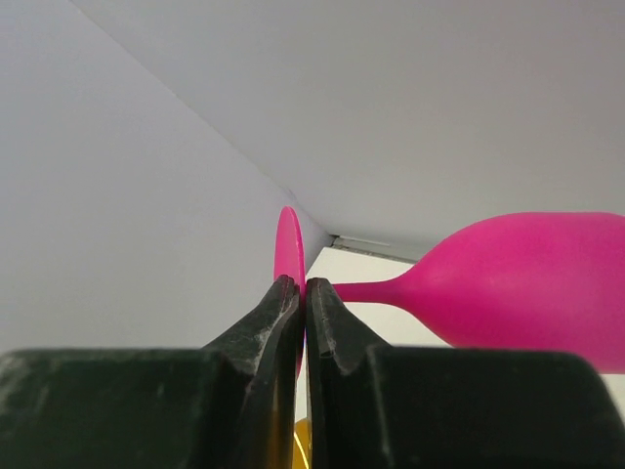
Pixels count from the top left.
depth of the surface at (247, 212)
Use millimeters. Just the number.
877

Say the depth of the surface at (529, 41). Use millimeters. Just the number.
303

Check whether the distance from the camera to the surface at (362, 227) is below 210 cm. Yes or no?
yes

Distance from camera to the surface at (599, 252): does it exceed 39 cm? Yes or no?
no

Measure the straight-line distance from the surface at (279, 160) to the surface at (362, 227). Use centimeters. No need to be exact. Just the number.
24

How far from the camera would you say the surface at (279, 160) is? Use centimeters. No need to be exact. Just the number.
78

